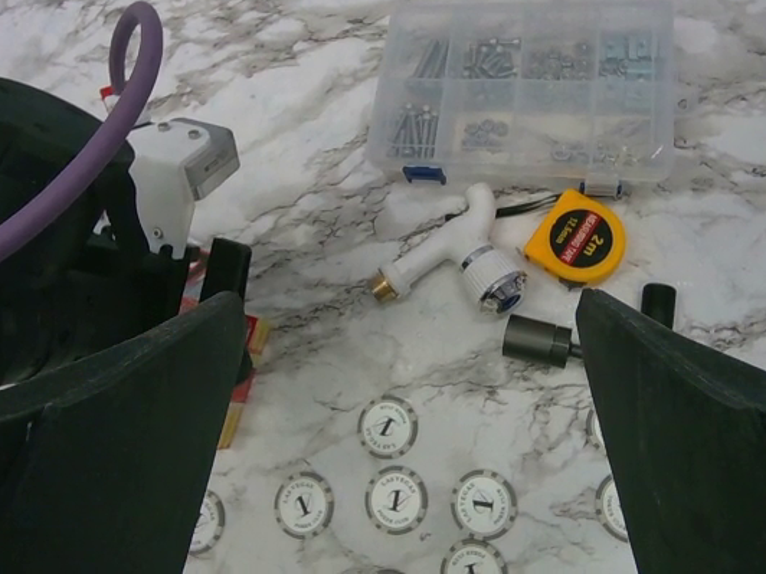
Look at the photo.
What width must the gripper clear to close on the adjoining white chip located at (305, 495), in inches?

1.5

